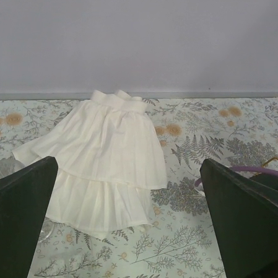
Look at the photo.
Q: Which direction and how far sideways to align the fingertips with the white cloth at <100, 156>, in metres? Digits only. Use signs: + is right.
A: -0.061
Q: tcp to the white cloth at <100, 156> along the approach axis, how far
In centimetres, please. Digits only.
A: 20.5
